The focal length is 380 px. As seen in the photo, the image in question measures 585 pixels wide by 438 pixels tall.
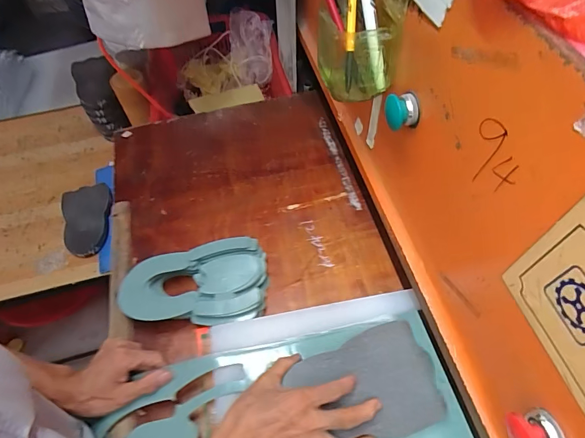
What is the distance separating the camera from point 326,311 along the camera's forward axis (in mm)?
534

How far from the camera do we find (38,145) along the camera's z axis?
1062 millimetres

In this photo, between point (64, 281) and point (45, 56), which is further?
point (45, 56)

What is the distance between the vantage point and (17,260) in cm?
87.7

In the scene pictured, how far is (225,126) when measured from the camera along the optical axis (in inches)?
31.91

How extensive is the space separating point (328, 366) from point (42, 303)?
3.583ft

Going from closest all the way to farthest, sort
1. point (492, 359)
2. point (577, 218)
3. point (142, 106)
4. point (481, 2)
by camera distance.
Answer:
1. point (577, 218)
2. point (481, 2)
3. point (492, 359)
4. point (142, 106)

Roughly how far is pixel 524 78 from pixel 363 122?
0.330 metres

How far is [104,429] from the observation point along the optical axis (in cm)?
47.2

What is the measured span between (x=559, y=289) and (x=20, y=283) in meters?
0.978

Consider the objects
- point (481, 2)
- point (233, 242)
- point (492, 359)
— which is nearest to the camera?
point (481, 2)

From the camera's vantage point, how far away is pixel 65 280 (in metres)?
0.849

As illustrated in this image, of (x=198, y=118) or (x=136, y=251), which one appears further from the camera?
(x=198, y=118)

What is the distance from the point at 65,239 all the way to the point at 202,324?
545 millimetres

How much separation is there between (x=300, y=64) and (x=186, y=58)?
0.513 m

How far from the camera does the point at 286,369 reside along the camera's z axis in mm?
461

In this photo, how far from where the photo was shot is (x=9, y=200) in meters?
0.968

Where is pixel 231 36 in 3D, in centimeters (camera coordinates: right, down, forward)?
(-18.0, -53.8, 111.0)

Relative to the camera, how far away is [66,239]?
34.90 inches

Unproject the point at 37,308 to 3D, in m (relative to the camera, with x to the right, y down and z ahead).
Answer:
(-0.796, 0.278, 1.176)

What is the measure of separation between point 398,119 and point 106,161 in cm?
89.2

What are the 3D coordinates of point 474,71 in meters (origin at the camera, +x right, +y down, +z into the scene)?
(0.149, -0.121, 0.308)
